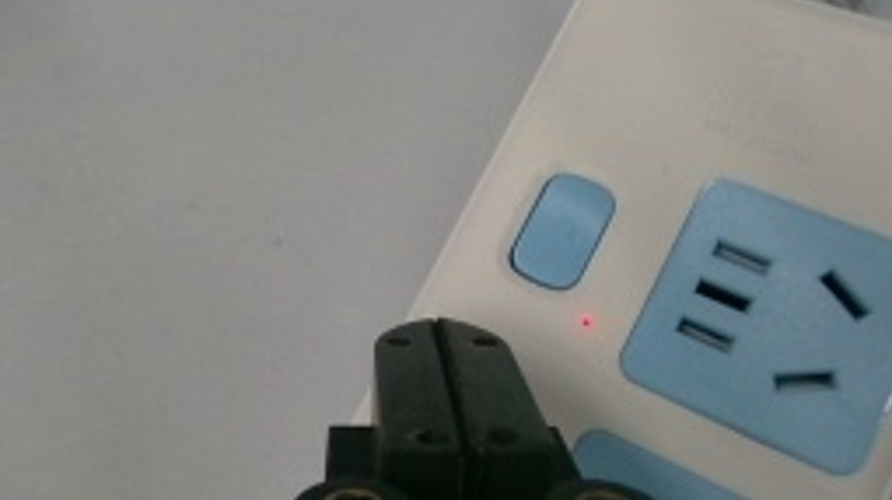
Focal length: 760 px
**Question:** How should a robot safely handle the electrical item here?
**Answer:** Hold it by its outer casing and keep the metal parts and any moisture away from the slots.

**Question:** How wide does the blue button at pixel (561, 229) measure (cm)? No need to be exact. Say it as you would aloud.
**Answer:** One centimetre.

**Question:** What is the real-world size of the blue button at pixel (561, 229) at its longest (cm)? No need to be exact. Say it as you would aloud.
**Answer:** Two centimetres.

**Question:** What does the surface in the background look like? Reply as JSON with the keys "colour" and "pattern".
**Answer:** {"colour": "grey", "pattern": "plain"}

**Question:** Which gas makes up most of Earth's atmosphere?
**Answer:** Nitrogen

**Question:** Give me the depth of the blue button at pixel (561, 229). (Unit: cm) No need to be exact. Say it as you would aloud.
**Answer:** Twelve centimetres.

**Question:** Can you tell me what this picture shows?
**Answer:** A black gripper is in front of a white power strip with blue sockets, a blue switch and a small glowing red light, on a plain grey surface.

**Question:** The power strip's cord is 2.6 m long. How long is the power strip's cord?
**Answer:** 2.6 m

